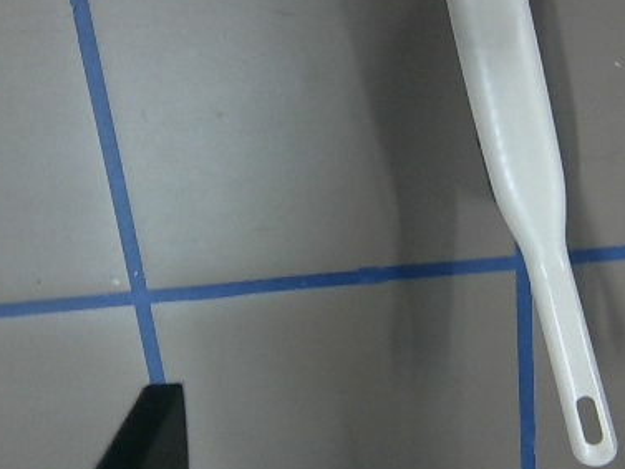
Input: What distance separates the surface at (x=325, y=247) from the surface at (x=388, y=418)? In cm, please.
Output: around 13.0 centimeters
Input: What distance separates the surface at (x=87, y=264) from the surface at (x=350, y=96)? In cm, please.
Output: around 19.3 centimeters
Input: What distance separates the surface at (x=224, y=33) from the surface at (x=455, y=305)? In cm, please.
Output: around 21.6 centimeters
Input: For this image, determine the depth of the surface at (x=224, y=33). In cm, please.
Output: around 42.8 centimeters
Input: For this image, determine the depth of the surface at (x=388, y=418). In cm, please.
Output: around 52.0 centimeters
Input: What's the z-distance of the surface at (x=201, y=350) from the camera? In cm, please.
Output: around 50.7 centimeters
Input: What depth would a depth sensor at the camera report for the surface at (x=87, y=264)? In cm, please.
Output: around 48.7 centimeters
